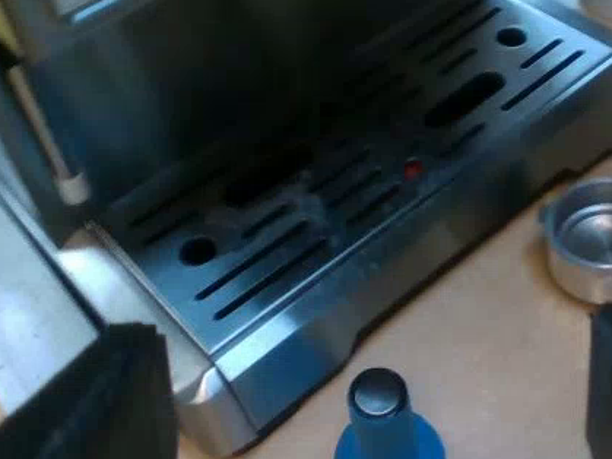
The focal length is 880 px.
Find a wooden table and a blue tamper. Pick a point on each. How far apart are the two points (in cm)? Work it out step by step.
Wooden table: pixel (504, 351), depth ≈ 43.9 cm
Blue tamper: pixel (389, 453), depth ≈ 36.7 cm
Gap across the image ≈ 6.6 cm
Depth gap = 43.9 - 36.7 = 7.2 cm
Straight-line distance = √(gap across the image² + depth gap²) = √(6.6² + 7.2²) = 9.8 cm
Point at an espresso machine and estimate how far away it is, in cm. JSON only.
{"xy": [313, 0], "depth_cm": 48.1}
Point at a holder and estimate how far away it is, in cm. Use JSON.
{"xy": [605, 241], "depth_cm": 46.3}
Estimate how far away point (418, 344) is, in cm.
44.8
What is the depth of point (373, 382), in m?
0.358
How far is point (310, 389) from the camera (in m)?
0.423
